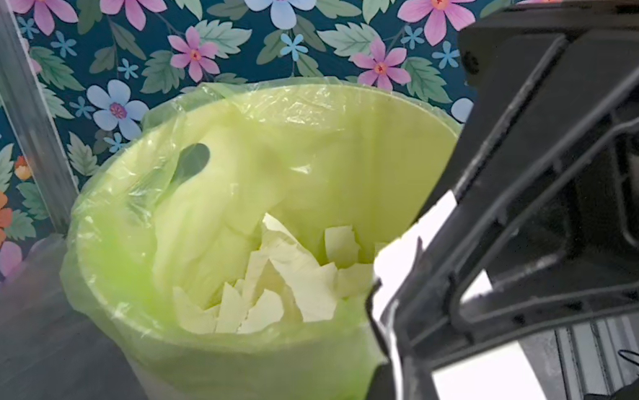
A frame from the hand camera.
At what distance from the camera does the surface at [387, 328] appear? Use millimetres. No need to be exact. 99 mm
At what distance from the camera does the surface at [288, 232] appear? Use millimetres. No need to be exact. 490 mm
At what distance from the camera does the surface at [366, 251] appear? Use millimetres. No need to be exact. 514 mm
